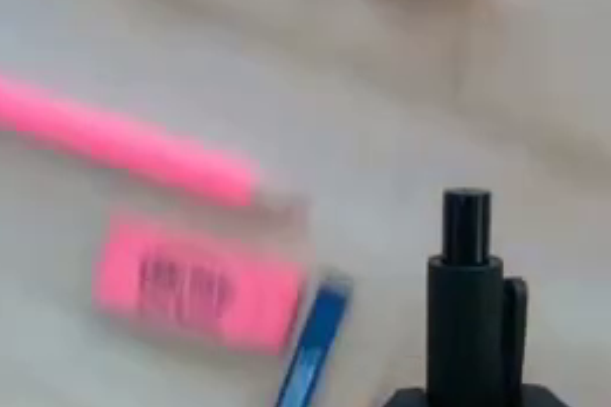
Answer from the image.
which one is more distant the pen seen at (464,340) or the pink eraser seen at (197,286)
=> Farther: the pink eraser
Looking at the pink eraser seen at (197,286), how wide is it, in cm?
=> I'd say 2.5cm.
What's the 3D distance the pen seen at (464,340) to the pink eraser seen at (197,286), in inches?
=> 4.3in or so.
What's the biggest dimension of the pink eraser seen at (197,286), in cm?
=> around 5.5cm
